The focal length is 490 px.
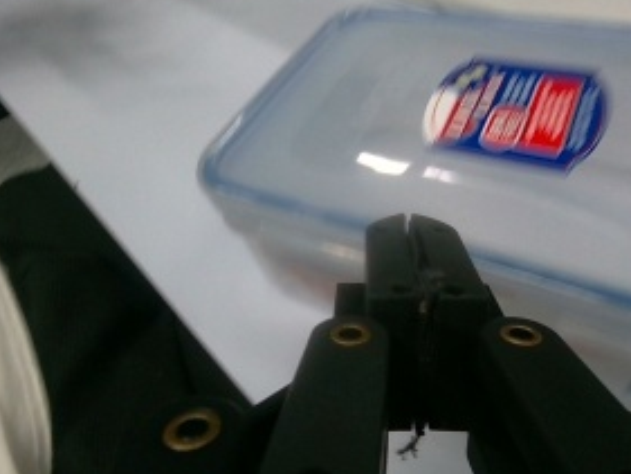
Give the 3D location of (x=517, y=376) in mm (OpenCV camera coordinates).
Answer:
(26, 18, 60)

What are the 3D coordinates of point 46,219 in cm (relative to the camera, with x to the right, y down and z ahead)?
(-18.6, -1.3, 35.6)

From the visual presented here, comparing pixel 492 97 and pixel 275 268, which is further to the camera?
pixel 275 268

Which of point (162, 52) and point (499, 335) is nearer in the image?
point (499, 335)

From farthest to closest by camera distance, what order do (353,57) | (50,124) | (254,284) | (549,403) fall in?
(50,124), (254,284), (353,57), (549,403)

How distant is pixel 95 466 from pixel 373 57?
8.20 inches

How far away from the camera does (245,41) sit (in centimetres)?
35.6

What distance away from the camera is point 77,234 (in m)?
0.332

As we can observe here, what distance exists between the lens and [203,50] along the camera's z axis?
0.360m

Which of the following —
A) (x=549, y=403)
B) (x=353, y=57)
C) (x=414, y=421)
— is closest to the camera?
(x=549, y=403)

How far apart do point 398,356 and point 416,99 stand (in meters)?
0.110

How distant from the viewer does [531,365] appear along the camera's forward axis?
0.062 meters

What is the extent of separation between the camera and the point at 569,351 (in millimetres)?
65

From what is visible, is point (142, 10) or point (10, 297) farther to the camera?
point (142, 10)

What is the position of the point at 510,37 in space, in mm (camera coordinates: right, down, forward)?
(72, -73, 172)

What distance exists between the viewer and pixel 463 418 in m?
0.077

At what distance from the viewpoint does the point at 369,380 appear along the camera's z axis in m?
0.062

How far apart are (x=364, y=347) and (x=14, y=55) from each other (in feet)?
1.497

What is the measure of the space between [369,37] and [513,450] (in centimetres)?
17.1

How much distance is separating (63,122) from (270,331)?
22.8 cm

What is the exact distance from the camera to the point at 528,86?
0.494ft

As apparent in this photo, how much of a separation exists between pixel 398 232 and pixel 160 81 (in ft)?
0.953

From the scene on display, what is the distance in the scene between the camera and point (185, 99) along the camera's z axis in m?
0.321
